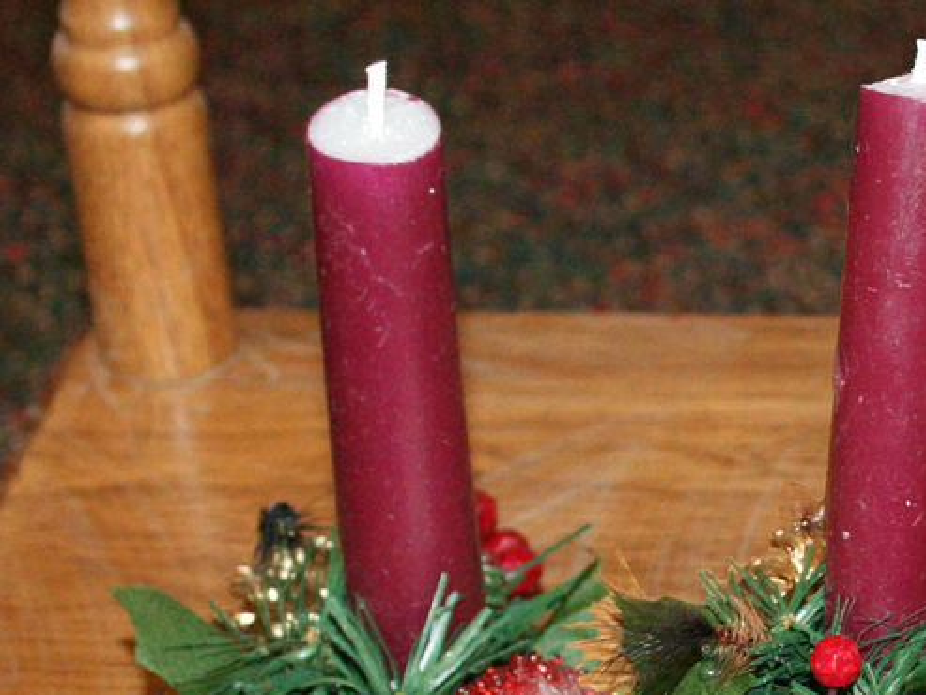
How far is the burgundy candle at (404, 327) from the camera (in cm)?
47.4
